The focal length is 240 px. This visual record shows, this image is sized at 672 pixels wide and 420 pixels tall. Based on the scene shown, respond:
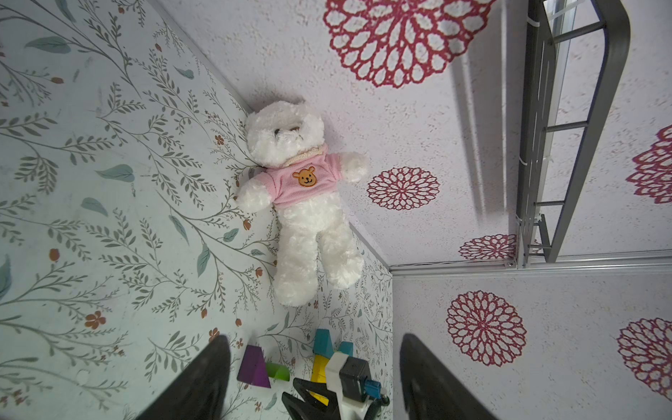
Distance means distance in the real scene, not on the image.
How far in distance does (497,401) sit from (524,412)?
5.9cm

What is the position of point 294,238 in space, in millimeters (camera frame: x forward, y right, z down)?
(385, -70, 44)

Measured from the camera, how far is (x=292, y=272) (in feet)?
1.162

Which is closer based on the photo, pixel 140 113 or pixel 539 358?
pixel 140 113

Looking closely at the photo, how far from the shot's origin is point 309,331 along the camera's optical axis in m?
0.452

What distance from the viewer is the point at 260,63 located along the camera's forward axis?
1.240 ft

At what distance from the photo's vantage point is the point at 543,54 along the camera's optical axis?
0.874ft

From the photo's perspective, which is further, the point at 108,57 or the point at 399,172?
the point at 399,172

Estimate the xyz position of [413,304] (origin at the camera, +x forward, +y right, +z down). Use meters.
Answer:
(0.917, 0.282, 0.332)

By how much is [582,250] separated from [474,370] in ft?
1.445

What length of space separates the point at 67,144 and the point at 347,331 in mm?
562

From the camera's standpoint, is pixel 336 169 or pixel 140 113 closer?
pixel 140 113

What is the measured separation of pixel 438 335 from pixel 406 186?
0.549 m

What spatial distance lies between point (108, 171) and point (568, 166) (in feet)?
2.367

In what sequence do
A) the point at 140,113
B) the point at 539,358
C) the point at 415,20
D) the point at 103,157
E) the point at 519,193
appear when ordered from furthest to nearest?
the point at 539,358 > the point at 519,193 > the point at 415,20 > the point at 140,113 > the point at 103,157

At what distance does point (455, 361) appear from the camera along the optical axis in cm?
80.1

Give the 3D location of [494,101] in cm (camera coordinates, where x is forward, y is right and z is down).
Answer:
(40.3, 25.1, -16.2)

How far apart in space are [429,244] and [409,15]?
2.090ft

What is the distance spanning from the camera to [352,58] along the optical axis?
0.365 metres

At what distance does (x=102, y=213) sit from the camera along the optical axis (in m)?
0.218

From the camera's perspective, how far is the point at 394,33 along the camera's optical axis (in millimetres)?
335

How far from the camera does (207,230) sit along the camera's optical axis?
0.310m

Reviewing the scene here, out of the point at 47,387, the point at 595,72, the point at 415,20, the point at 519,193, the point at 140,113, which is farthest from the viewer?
the point at 519,193
